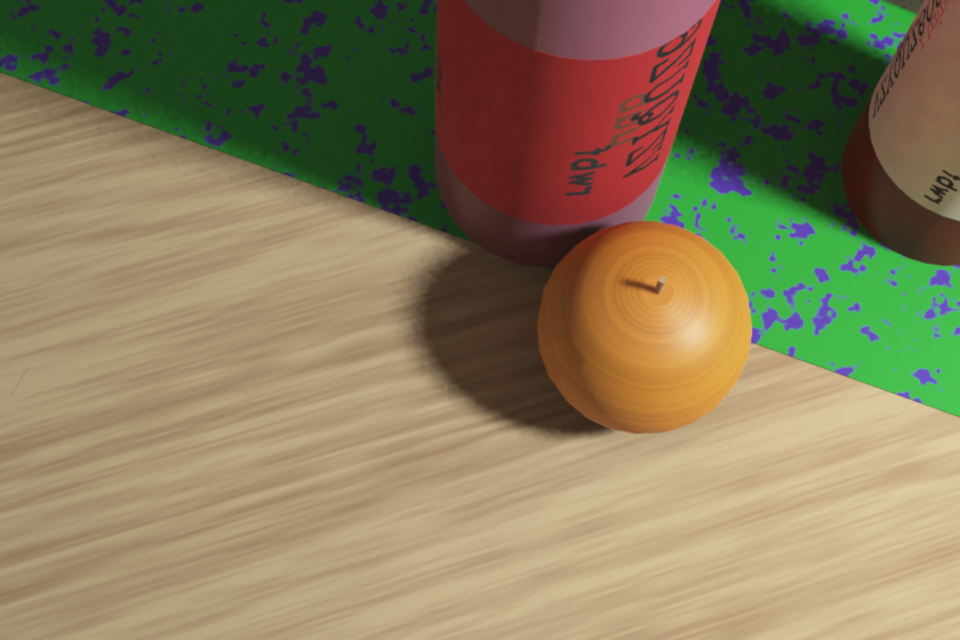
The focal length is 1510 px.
Point <92, 105> sits 59.7 cm from the camera.
Point <871, 67> and point <769, 156> sit about 6.1 cm from each other.
The Euclidean distance from point <955, 193> to point <461, 316> measures 18.4 cm.
The camera depth at point <461, 316> is 57.1 cm.
Looking through the camera, point <955, 193> is about 53.1 cm away.
